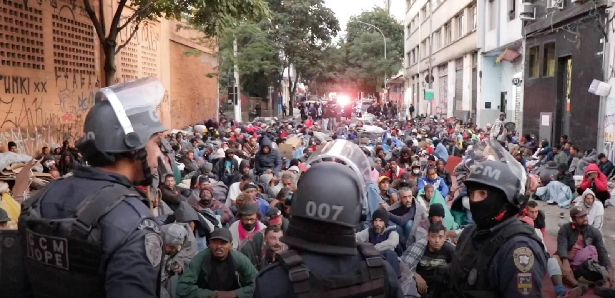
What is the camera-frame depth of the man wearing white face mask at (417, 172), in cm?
963.3
